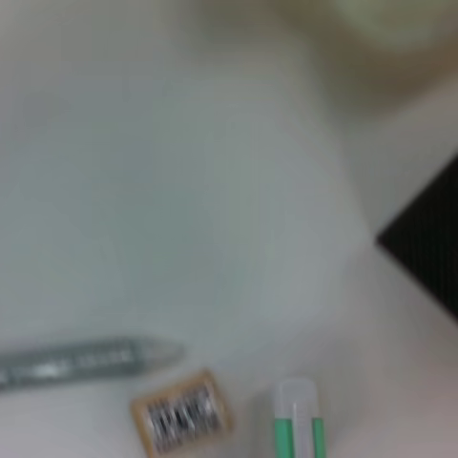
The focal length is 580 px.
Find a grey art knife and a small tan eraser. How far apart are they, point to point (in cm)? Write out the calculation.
Grey art knife: pixel (19, 368), depth ≈ 21.2 cm
Small tan eraser: pixel (183, 412), depth ≈ 20.5 cm
Offset across the image ≈ 6.1 cm
Depth offset = 21.2 − 20.5 = 0.7 cm
Total distance = √(offset across the image² + depth offset²) = √(6.1² + 0.7²) = 6.1 cm
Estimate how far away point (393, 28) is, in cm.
25.3
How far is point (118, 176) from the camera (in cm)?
24.4
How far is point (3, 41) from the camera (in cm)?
26.3
